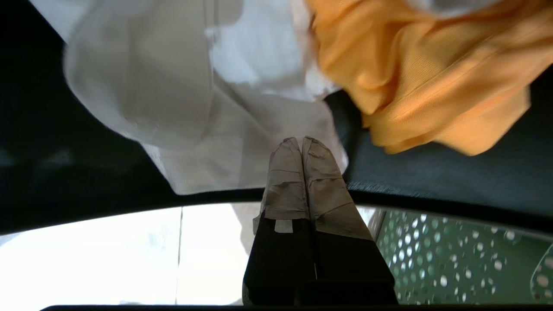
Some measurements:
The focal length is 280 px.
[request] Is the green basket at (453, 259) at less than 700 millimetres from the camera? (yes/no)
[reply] Yes.
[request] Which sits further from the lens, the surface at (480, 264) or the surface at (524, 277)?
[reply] The surface at (480, 264).
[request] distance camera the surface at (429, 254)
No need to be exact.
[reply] Roughly 514 millimetres.
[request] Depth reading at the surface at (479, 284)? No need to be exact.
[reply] Roughly 414 millimetres.
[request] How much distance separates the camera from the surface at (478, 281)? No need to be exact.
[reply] Roughly 418 millimetres.
